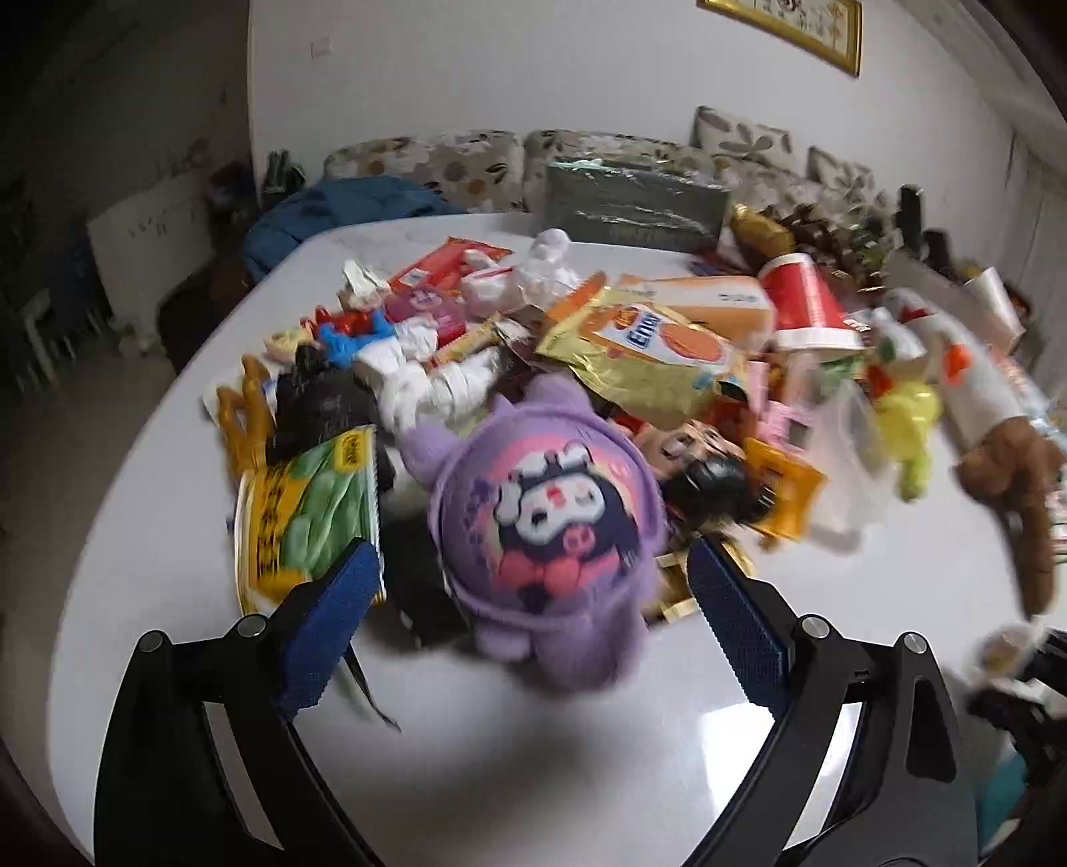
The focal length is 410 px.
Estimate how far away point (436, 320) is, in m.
0.26
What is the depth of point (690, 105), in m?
1.24
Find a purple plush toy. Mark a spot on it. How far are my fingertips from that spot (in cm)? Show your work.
Where the fingertips would meet: pixel (535, 541), depth ≈ 13.1 cm
Purple plush toy: pixel (547, 527), depth ≈ 10.1 cm
Ahead = object depth - fingertip depth = 10.1 - 13.1 = -3.0 cm
Right of the fingertips ≈ 0.3 cm
Down from the fingertips ≈ -1.1 cm
Straight-line distance = sqrt(ahead^2 + right^2 + down^2) = sqrt((-3.0)^2 + 0.3^2 + (-1.1)^2) = 3.2 cm
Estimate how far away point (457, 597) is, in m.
0.11
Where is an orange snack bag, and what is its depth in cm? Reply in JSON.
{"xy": [654, 354], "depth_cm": 17.9}
